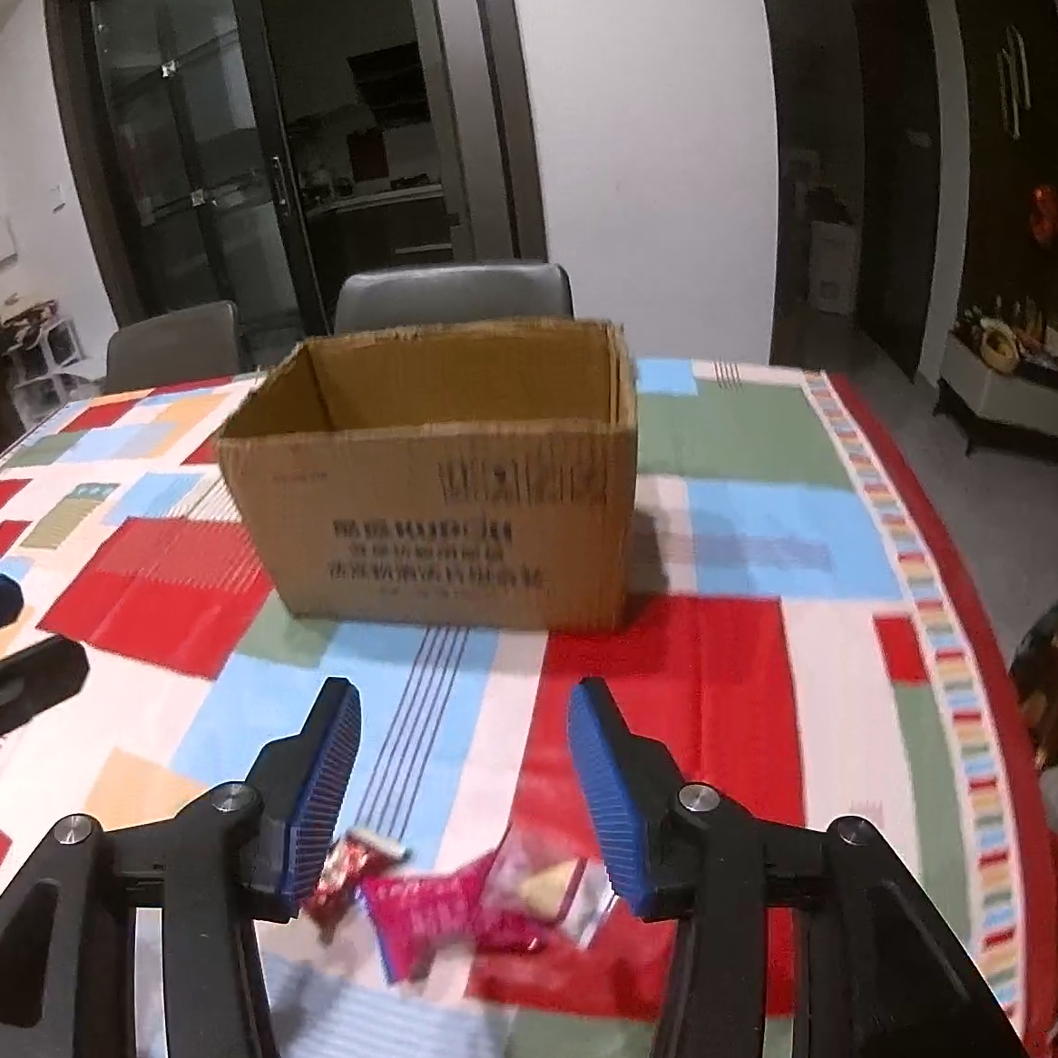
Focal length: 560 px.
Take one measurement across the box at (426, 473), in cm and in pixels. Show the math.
Actual span ≈ 20.6 cm
Edges: (424, 624), (429, 328)
Span in pixels = √((429 - 424)² + (624 - 328)²) = 296 px
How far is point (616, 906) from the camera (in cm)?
21.5
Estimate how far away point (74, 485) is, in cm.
64.6
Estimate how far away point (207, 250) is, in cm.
155.6
